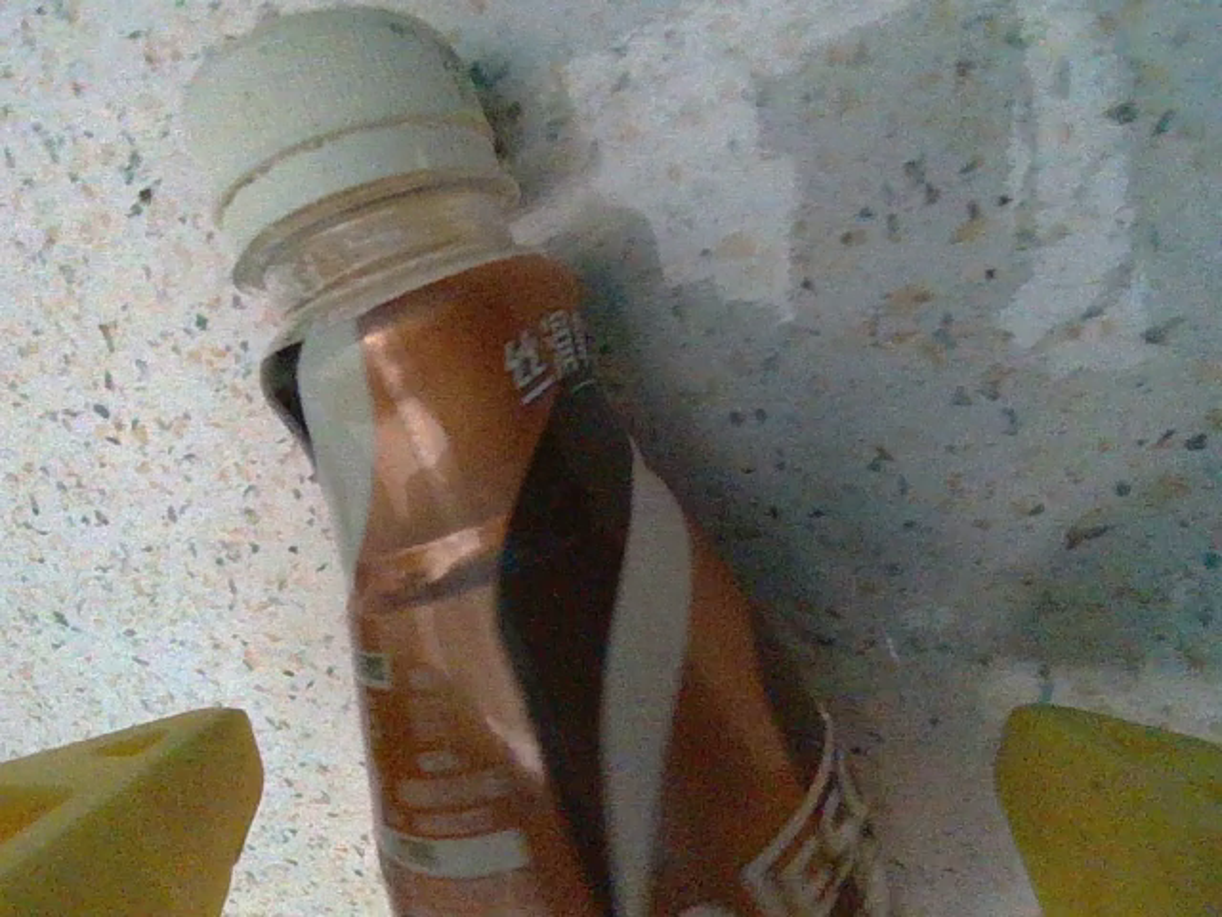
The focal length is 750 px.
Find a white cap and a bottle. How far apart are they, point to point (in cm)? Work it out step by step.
White cap: pixel (329, 104), depth ≈ 7.1 cm
Bottle: pixel (583, 755), depth ≈ 7.2 cm
Offset across the image ≈ 6.7 cm
Depth offset = 7.2 - 7.1 = 0.1 cm
Total distance = sqrt(offset across the image^2 + depth offset^2) = sqrt(6.7^2 + 0.1^2) = 6.7 cm
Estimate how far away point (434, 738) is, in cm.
7.3
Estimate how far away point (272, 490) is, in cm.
13.0
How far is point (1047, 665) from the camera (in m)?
0.101
